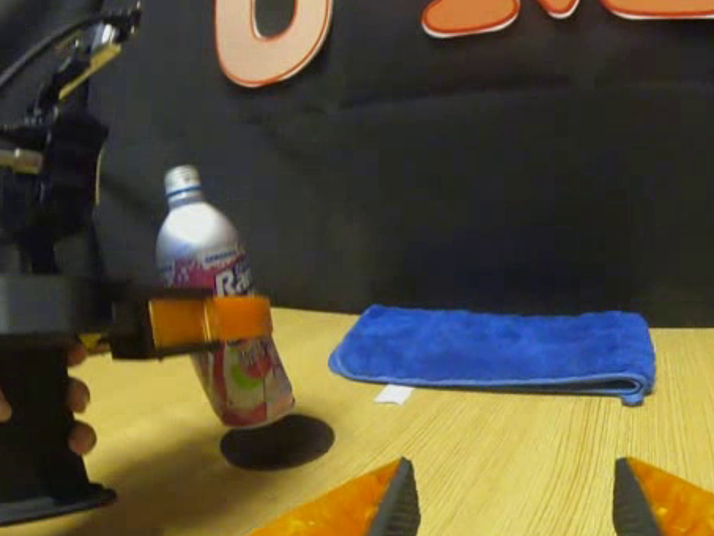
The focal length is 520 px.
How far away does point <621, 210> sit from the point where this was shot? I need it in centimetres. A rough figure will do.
roughly 50 centimetres

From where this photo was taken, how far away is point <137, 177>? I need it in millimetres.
roughly 878 millimetres

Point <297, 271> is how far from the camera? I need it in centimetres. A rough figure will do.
roughly 79 centimetres

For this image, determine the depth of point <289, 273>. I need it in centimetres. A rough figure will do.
roughly 80 centimetres

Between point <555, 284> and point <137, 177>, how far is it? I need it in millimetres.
roughly 758 millimetres

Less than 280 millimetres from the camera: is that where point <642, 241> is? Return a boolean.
false

